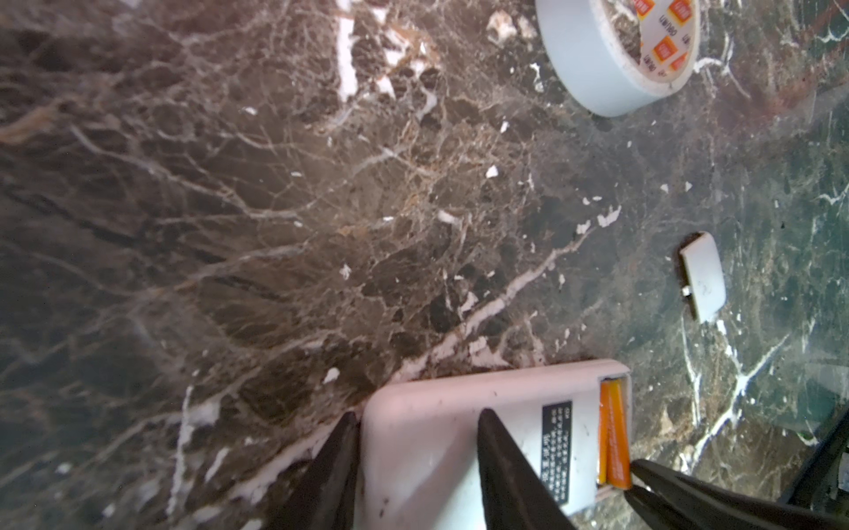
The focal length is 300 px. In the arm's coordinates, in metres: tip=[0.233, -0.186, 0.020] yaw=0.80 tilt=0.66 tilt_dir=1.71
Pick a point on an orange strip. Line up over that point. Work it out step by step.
Orange strip: at (617, 451)
Spot straight below the gripper: (412, 427)
Offset right in the image ≈ 0.093 m
Offset up in the image ≈ -0.027 m
Image right, in the arm's axes = (cos(yaw), sin(yaw)) = (cos(0.80), sin(0.80)) = (0.697, 0.717)
Image up, in the arm's axes = (-sin(yaw), cos(yaw)) = (-0.717, 0.697)
Move = offset right × image right + offset up × image up = 0.093 × (0.697, 0.717) + (-0.027) × (-0.717, 0.697) = (0.084, 0.048) m
New position = tip + move = (0.233, -0.186) + (0.084, 0.048) = (0.317, -0.138) m
Distance to move = √(0.084² + 0.048²) = 0.097 m
Lined up before moving (within 0.02 m)? 0.097 ≥ 0.02, so no
